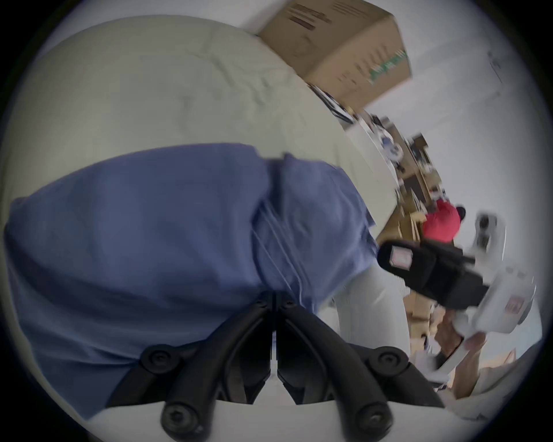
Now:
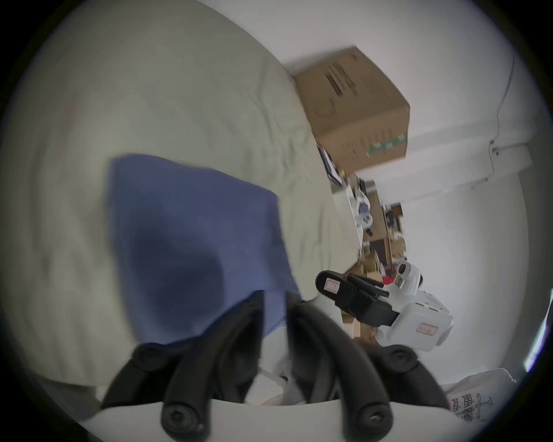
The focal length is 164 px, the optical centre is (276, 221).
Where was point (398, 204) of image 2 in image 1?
[420, 134]
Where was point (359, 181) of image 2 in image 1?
[372, 118]
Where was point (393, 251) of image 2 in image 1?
[429, 185]
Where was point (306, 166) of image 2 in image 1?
[297, 102]
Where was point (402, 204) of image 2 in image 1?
[424, 134]
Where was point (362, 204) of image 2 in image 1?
[383, 138]
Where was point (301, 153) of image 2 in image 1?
[284, 90]
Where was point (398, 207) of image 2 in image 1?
[420, 138]
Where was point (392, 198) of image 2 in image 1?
[411, 129]
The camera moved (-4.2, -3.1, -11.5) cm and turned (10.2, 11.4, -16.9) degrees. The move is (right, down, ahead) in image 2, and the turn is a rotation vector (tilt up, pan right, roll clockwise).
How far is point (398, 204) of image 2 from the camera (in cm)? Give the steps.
In image 1: (420, 134)
Lens distortion: too large to triangulate
Depth ≈ 242.2 cm
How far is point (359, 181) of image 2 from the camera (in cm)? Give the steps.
In image 1: (372, 118)
Lens distortion: too large to triangulate
Depth ≈ 136.0 cm
